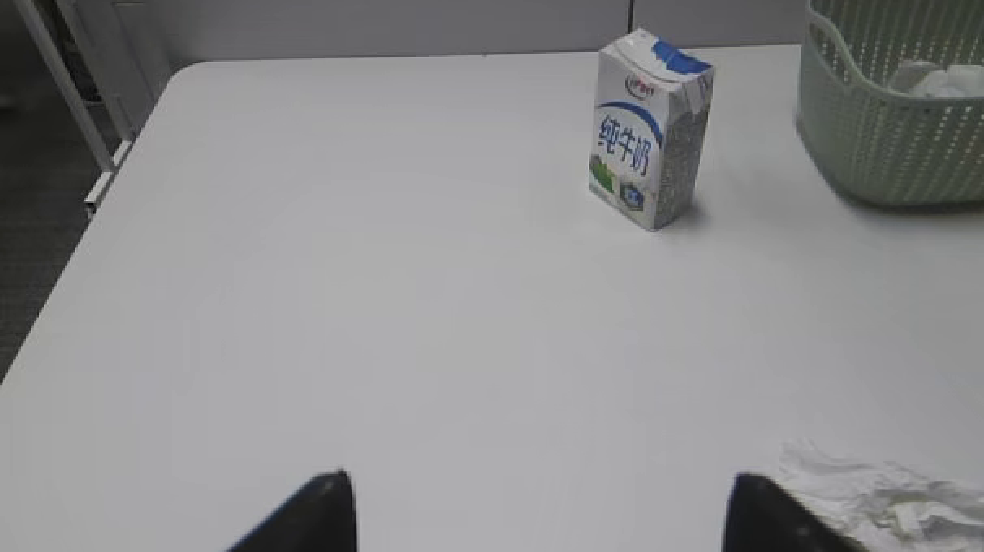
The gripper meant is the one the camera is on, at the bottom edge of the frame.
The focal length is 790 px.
Seen from the hand camera, aiming at the blue-topped upright white carton at [650, 133] calls for a shift up.
Looking through the camera, the blue-topped upright white carton at [650, 133] is about 19 inches away.
The gap between the jaw tips and the loose wad at [902, 507] is about 12 inches.
